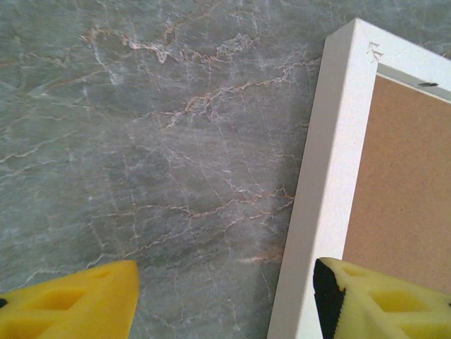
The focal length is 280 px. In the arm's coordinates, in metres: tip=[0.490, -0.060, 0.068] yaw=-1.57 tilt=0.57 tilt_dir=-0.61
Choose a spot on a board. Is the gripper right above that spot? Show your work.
Board: pixel (409, 176)
Going straight down, the gripper lands at: (192, 239)
Offset right in the image ≈ 0.132 m
Offset up in the image ≈ 0.029 m
Image right, in the arm's axes = (cos(yaw), sin(yaw)) = (cos(-1.57), sin(-1.57)) = (0.001, -1.000)
Image up, in the arm's axes = (-sin(yaw), cos(yaw)) = (1.000, 0.001)
Move = offset right × image right + offset up × image up = 0.132 × (0.001, -1.000) + 0.029 × (1.000, 0.001) = (0.029, -0.132) m
Goal = tip + move = (0.490, -0.060) + (0.029, -0.132) = (0.519, -0.192) m
Length of the move = √(0.029² + (-0.132)²) = 0.135 m
Lined up (within 0.02 m)? 0.135 ≥ 0.02, so no
